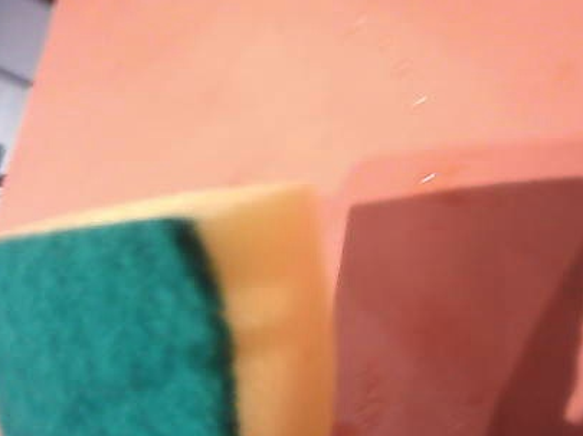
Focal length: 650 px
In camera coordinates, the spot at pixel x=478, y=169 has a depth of 16.9 centimeters.
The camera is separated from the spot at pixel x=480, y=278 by 15.9 centimeters.
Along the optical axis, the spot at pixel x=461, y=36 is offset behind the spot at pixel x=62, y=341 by 8.1 centimeters.
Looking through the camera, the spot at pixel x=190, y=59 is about 30.3 centimeters away.
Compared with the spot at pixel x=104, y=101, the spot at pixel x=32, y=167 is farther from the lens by 5.5 centimeters.
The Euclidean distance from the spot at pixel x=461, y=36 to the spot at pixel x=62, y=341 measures 13.8 centimeters.
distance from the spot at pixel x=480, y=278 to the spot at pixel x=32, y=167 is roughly 33.5 centimeters
